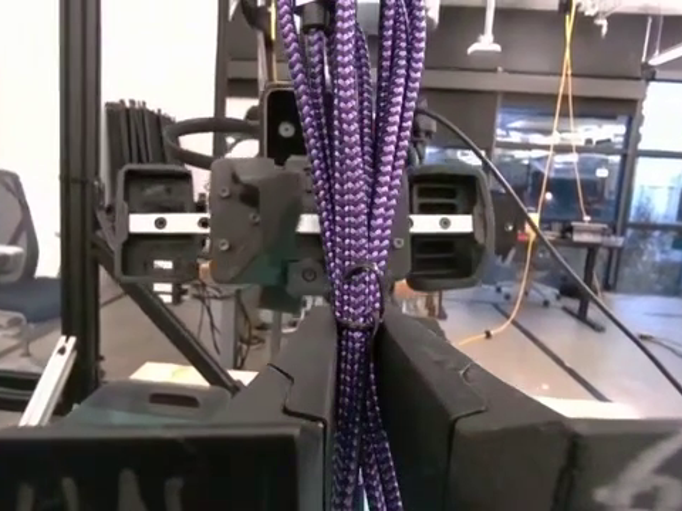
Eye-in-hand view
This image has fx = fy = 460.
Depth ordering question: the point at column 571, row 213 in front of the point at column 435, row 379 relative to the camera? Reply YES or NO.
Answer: NO
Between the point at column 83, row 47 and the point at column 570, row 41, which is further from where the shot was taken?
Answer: The point at column 570, row 41
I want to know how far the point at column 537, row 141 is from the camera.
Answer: 4.15 metres
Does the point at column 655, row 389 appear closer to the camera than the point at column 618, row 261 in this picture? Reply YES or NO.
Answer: YES
